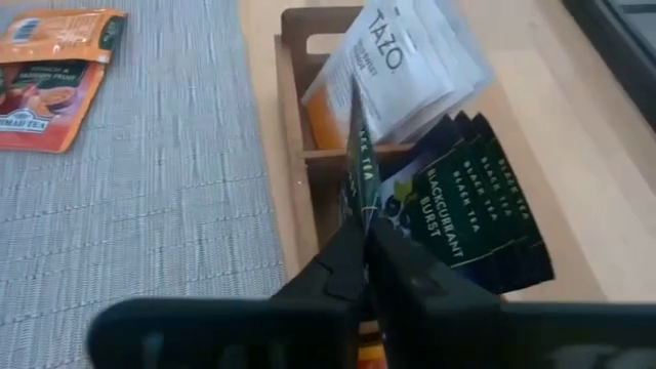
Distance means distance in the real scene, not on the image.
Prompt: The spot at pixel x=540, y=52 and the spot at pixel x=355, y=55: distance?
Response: 19.1 centimetres.

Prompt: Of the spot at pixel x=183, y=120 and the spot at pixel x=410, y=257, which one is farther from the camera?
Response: The spot at pixel x=183, y=120.

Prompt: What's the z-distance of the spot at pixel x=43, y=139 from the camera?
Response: 20.0 centimetres.

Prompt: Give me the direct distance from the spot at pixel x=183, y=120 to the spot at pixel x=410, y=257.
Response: 19.1 centimetres.

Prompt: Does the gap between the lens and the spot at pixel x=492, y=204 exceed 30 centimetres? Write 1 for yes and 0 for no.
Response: 0

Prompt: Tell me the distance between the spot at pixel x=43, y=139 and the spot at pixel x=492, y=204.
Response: 24.9 centimetres.

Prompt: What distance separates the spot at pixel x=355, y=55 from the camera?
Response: 17.7 centimetres.

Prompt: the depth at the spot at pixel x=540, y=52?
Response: 27.1 centimetres.

